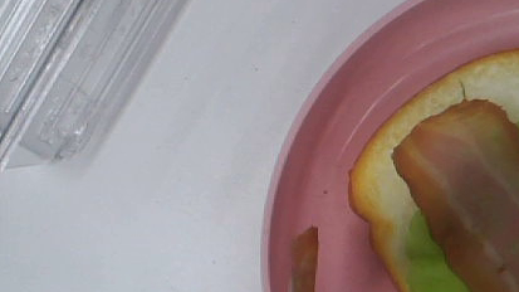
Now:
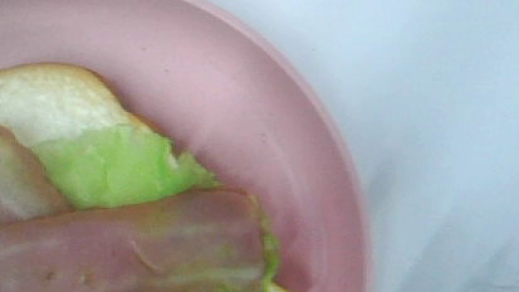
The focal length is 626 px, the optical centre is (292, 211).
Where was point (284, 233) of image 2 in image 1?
out of view
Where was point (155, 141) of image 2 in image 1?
out of view
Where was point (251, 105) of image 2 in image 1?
out of view
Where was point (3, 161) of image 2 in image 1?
[494, 136]
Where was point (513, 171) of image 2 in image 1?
out of view
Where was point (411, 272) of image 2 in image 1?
out of view
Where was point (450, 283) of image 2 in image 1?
out of view
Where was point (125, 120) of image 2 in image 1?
out of view
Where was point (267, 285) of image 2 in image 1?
out of view
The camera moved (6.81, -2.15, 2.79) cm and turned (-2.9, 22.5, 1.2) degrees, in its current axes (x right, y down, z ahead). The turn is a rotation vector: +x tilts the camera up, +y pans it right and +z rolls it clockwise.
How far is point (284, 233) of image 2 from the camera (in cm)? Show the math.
In image 1: out of view, so can't triangulate
Estimated depth: about 24.3 cm
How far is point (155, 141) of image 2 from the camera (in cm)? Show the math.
In image 1: out of view, so can't triangulate
Estimated depth: about 21.0 cm
